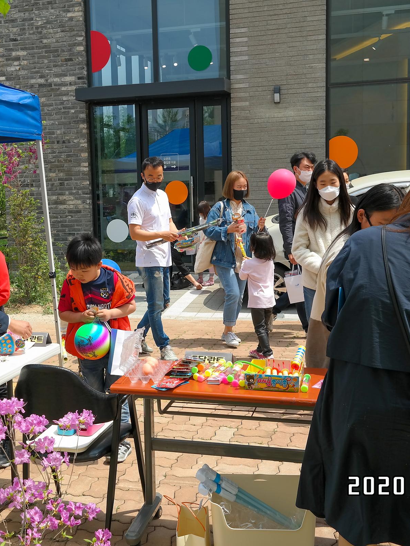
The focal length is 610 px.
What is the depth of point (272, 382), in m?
2.900
